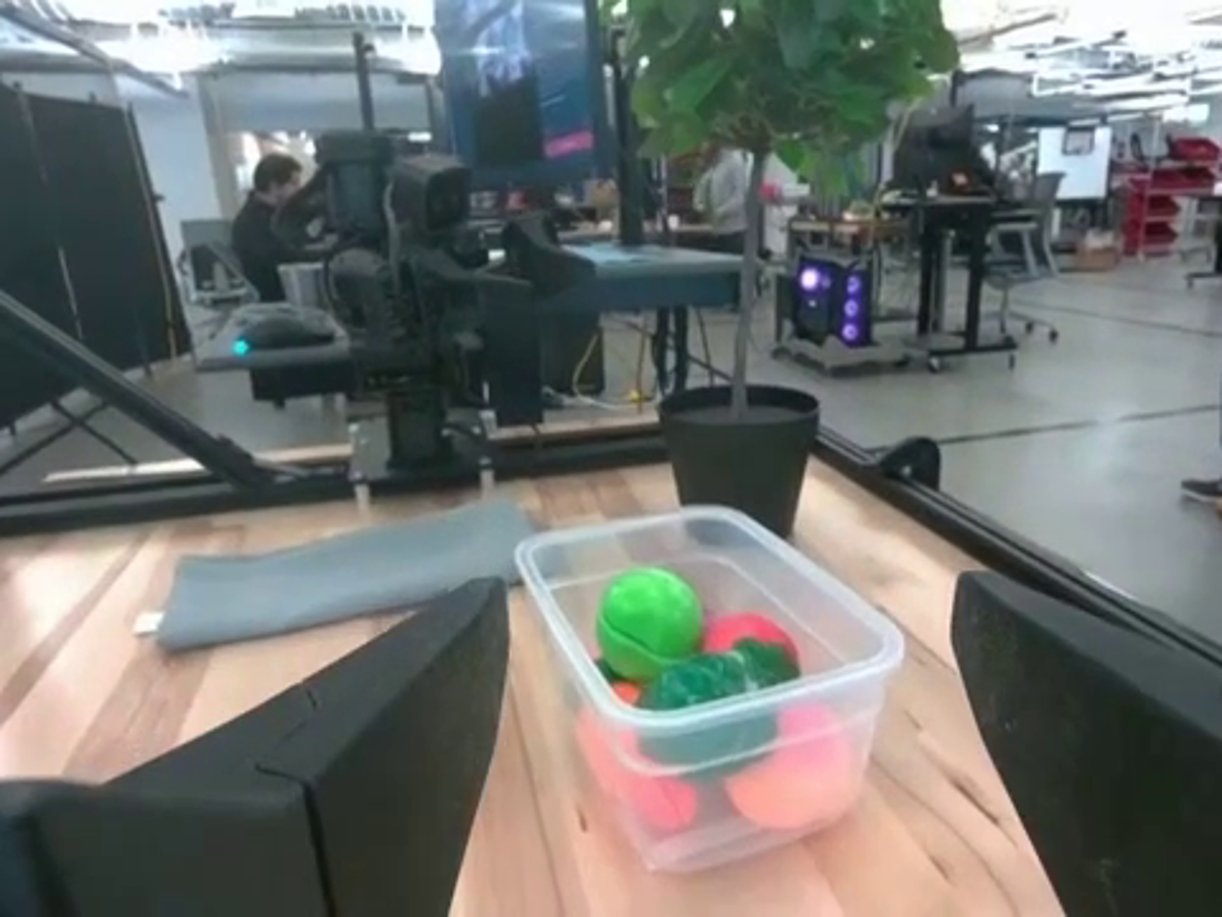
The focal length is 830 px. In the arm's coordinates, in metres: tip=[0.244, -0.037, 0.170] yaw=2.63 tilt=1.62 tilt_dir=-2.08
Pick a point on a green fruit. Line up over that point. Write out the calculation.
Green fruit: pixel (647, 622)
Spot straight below the gripper: below the image
Error right in the image: about -0.012 m
Error up in the image: about 0.225 m
Image right, in the arm's axes = (cos(yaw), sin(yaw)) = (cos(2.63), sin(2.63)) = (-0.872, 0.490)
Image up, in the arm's axes = (-sin(yaw), cos(yaw)) = (-0.490, -0.872)
Move = error right * image right + error up * image up = -0.012 * (-0.872, 0.490) + 0.225 * (-0.490, -0.872) = (-0.100, -0.202) m
Target = tip + move = (0.244, -0.037) + (-0.100, -0.202) = (0.144, -0.239) m
Length of the move = sqrt((-0.100)^2 + (-0.202)^2) = 0.225 m
Lined up before the move (within 0.02 m)? 0.225 >= 0.02, so no
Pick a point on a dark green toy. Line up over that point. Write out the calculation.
Dark green toy: pixel (716, 676)
Spot straight below the gripper: below the image
Error right in the image: about 0.014 m
Error up in the image: about 0.167 m
Image right, in the arm's axes = (cos(yaw), sin(yaw)) = (cos(2.63), sin(2.63)) = (-0.872, 0.490)
Image up, in the arm's axes = (-sin(yaw), cos(yaw)) = (-0.490, -0.872)
Move = error right * image right + error up * image up = 0.014 * (-0.872, 0.490) + 0.167 * (-0.490, -0.872) = (-0.094, -0.139) m
Target = tip + move = (0.244, -0.037) + (-0.094, -0.139) = (0.150, -0.176) m
Length of the move = sqrt((-0.094)^2 + (-0.139)^2) = 0.168 m
Lined up before the move (within 0.02 m)? 0.168 >= 0.02, so no
